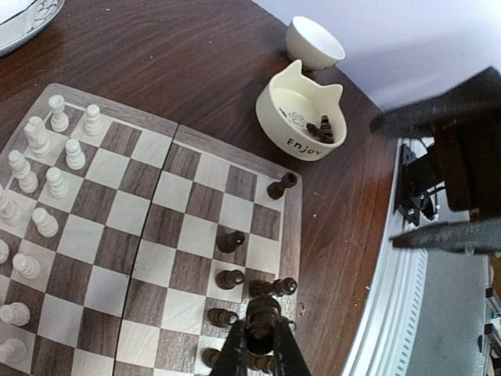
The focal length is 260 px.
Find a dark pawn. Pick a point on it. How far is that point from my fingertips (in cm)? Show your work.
Where the fingertips would meet: at (260, 332), depth: about 9.3 cm
Dark pawn: at (275, 189), depth: about 25.0 cm
Ahead = object depth - fingertip depth = 25.0 - 9.3 = 15.7 cm
Right of the fingertips: about 1.6 cm
Down from the fingertips: about -5.8 cm
Distance = sqrt(ahead^2 + right^2 + down^2) = sqrt(15.7^2 + 1.6^2 + (-5.8)^2) = 16.8 cm
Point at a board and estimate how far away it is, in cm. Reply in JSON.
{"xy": [120, 298], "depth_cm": 15.8}
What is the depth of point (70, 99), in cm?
19.1
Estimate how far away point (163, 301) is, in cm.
17.2
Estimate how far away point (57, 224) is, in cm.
15.2
